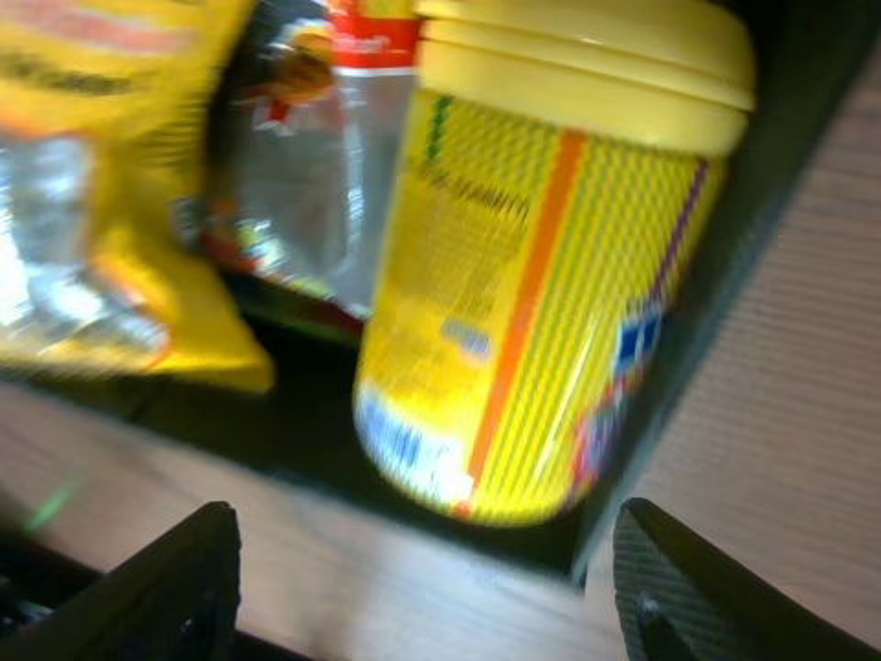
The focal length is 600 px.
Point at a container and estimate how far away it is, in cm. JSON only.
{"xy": [582, 98], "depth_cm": 8.2}
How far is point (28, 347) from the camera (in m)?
0.149
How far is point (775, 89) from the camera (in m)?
0.084
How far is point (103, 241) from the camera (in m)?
0.130
